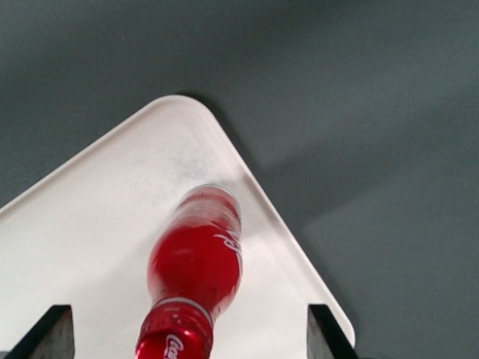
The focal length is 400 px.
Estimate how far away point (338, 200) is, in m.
0.312
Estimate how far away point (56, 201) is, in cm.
31.6
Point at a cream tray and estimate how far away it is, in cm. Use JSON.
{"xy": [31, 268], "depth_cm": 32.6}
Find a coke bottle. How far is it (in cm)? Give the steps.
Location: (197, 264)
Opposite edges: (147, 281), (234, 295)
Span in the image = sqrt((234 - 147)**2 + (295 - 281)**2) = 88 px
Physical span ~ 4.4 cm
Depth = focal length * physical span / span in the image = 400 * 4.4 / 88 = 20.0 cm
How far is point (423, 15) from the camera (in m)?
0.286
